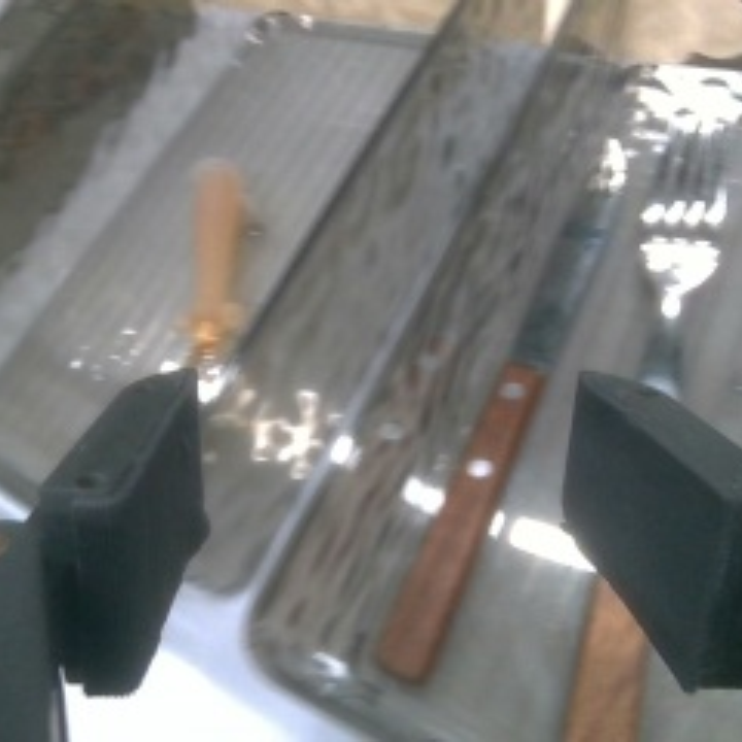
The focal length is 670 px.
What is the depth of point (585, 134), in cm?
25.6
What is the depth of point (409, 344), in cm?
15.4
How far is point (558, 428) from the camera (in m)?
0.21
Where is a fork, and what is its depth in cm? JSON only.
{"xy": [681, 217], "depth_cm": 23.3}
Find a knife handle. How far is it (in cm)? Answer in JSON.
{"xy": [412, 635], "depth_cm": 18.3}
